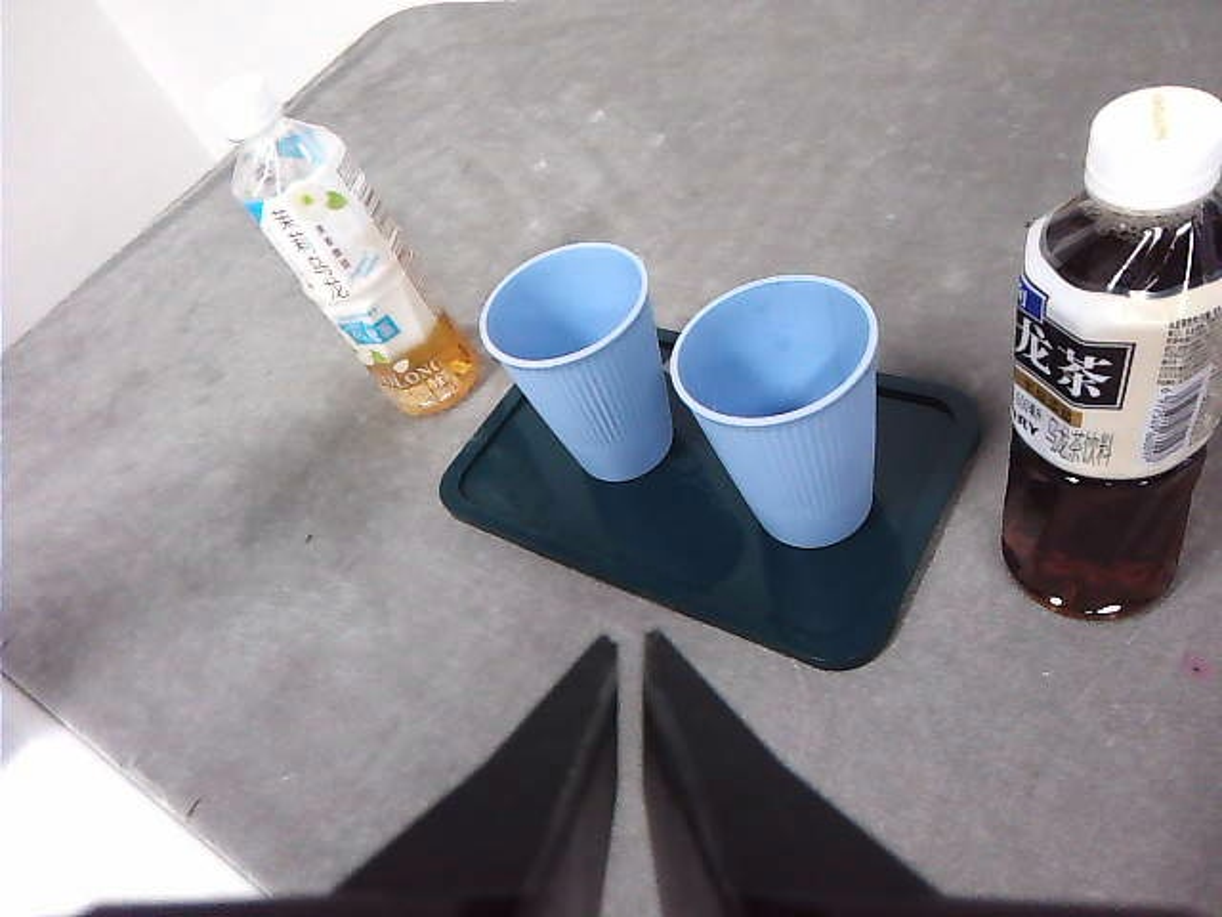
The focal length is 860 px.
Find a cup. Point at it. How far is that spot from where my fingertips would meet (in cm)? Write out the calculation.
Where the fingertips would meet: pixel (633, 662), depth: about 12.3 cm
Cup: pixel (774, 362), depth: about 39.5 cm
Forward = object depth - fingertip depth = 39.5 - 12.3 = 27.2 cm
Right of the fingertips: about 6.7 cm
Down from the fingertips: about -7.3 cm
Straight-line distance = sqrt(forward^2 + right^2 + down^2) = sqrt(27.2^2 + 6.7^2 + (-7.3)^2) = 28.9 cm
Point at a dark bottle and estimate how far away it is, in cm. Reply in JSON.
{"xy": [1117, 329], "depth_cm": 23.4}
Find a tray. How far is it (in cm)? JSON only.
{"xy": [673, 535], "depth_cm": 43.5}
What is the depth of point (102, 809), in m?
0.440
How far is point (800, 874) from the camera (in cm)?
6.8
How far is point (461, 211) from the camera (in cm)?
69.1
